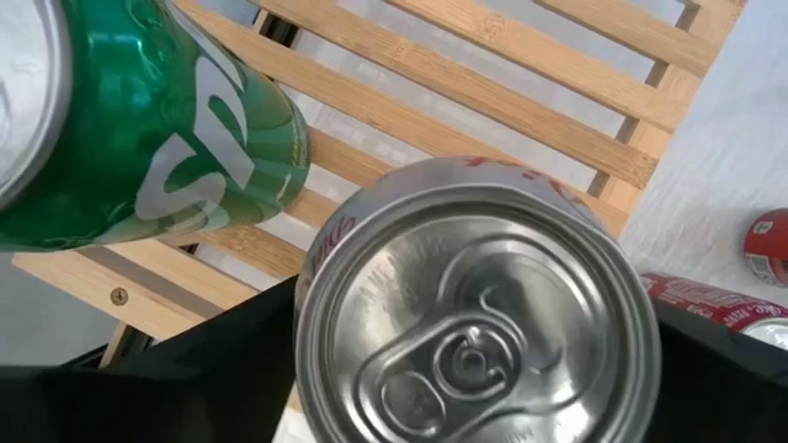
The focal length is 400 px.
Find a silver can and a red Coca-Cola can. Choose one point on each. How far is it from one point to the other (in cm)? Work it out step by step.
Silver can: at (477, 339), depth ≈ 7.3 cm
Red Coca-Cola can: at (767, 234), depth ≈ 31.7 cm
Gap across the image ≈ 28.4 cm
Depth gap = 31.7 - 7.3 = 24.4 cm
Straight-line distance = √(gap across the image² + depth gap²) = √(28.4² + 24.4²) = 37.4 cm
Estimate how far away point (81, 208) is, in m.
0.074
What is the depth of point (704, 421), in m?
0.066
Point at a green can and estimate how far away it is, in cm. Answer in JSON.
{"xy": [154, 139], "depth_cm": 7.9}
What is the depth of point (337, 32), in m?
0.182
